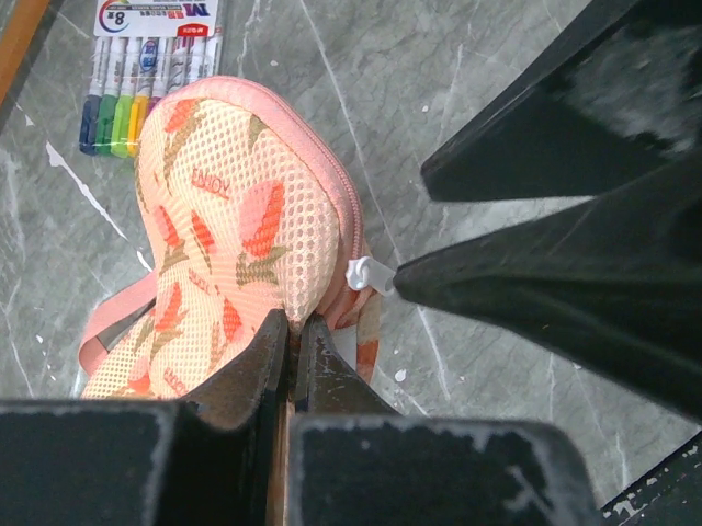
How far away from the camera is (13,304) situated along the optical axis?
337 mm

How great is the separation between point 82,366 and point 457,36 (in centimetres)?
33.7

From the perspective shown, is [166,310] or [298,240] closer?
[298,240]

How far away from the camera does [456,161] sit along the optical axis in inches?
4.95

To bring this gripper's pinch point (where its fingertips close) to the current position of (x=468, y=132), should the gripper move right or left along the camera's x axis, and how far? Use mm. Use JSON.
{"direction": "right", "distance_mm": 45}

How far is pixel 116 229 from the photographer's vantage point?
330mm

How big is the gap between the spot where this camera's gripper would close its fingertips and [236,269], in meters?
0.033

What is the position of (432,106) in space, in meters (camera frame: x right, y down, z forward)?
(0.052, -0.100, 0.308)

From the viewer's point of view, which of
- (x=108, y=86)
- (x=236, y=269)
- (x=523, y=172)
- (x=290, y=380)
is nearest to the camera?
(x=290, y=380)

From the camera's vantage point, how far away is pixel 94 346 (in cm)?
32.1

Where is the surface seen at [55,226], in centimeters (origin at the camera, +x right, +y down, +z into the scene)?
(-21.9, -2.7, 33.6)

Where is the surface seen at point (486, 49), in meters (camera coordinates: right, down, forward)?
(0.085, -0.135, 0.306)

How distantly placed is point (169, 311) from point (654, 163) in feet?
0.653

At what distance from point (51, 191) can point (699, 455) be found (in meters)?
0.457

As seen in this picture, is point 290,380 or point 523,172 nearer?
point 290,380

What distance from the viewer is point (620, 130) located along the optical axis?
0.348 ft

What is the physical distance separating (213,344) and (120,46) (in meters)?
0.248

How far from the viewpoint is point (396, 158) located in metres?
0.309

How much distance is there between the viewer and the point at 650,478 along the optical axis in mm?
283

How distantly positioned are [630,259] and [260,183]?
106 millimetres

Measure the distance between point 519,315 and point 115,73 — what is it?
33.0cm

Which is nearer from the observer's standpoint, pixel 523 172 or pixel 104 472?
pixel 104 472

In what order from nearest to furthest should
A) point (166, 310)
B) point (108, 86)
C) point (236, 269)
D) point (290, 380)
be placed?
point (290, 380) → point (236, 269) → point (166, 310) → point (108, 86)

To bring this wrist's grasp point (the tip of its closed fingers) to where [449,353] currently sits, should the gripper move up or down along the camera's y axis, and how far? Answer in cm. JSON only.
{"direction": "down", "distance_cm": 3.8}

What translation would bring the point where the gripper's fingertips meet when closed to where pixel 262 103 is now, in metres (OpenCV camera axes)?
(-0.013, -0.070, 0.003)

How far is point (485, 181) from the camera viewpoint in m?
0.130

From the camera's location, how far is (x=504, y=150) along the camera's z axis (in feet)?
0.390
